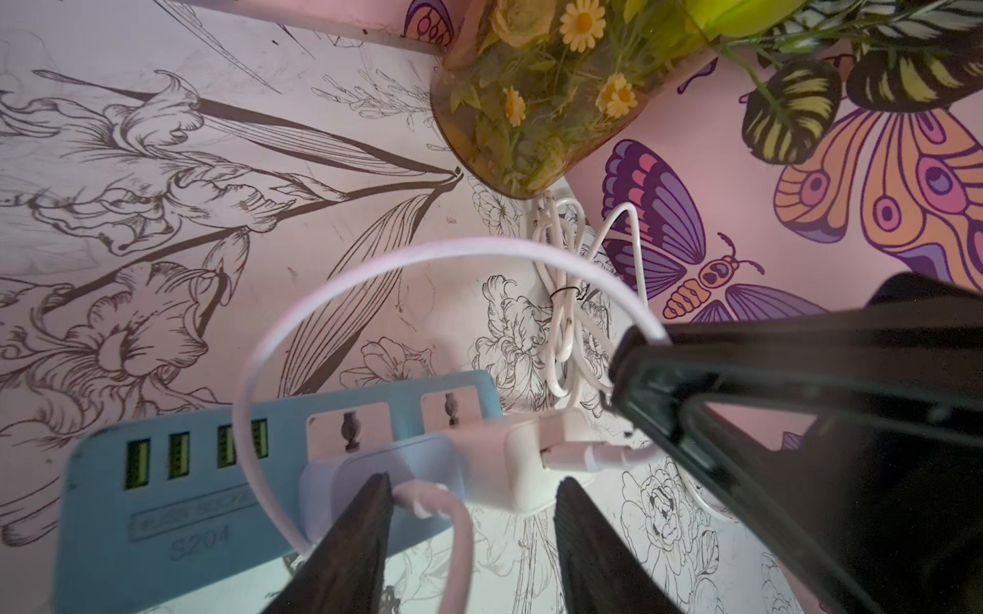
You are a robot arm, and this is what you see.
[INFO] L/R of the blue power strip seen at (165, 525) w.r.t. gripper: left
